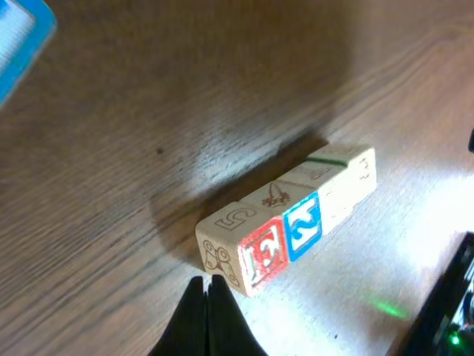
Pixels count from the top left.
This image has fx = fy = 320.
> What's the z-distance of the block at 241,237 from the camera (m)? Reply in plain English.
Looking through the camera, the block at 241,237 is about 0.140 meters away.
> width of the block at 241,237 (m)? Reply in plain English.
The width of the block at 241,237 is 0.044 meters.
